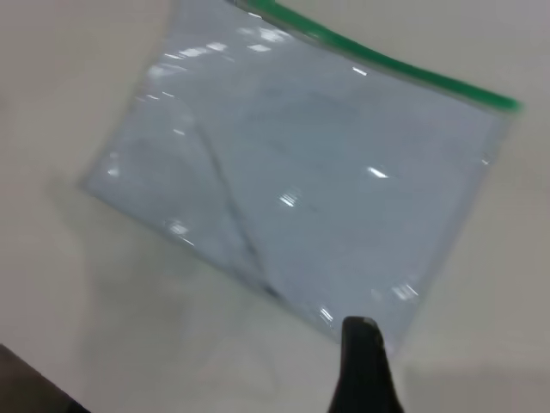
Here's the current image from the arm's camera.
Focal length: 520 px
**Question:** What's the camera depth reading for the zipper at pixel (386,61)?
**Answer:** Roughly 45.0cm.

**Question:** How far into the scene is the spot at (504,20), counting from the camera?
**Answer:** Roughly 43.9cm.

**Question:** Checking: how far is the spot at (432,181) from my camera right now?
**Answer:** Roughly 41.3cm.

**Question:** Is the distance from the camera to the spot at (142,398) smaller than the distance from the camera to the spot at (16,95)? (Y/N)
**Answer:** Y.

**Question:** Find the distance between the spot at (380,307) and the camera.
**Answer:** Roughly 39.5cm.

